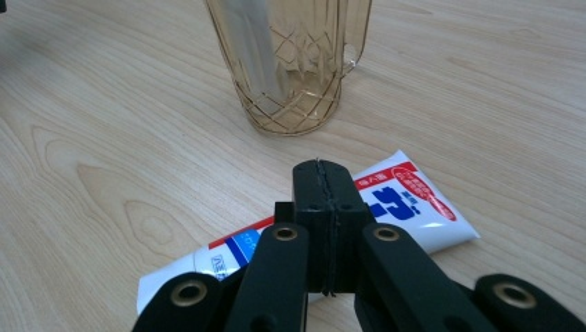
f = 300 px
depth of the spot at column 559, row 141:
179 mm
the spot at column 272, row 197 z distance from camera:
180 mm
measured depth of the spot at column 463, row 173:
174 mm
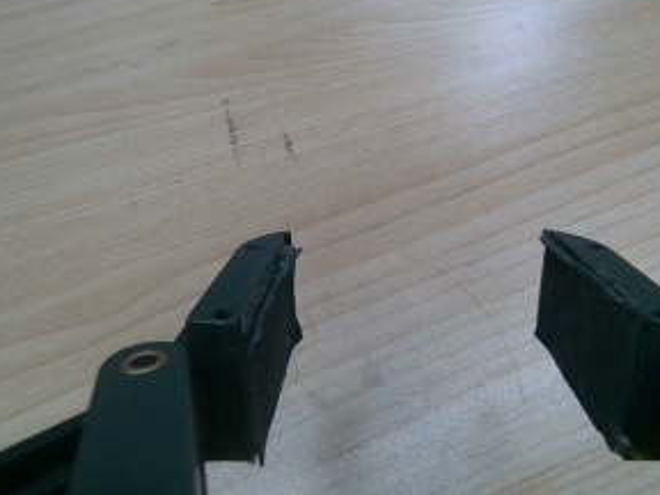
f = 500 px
depth of the spot at column 218, row 415:
74 mm
the spot at column 631, row 386 z distance from camera:
71 mm
measured depth of the spot at column 17, row 154:
225 mm
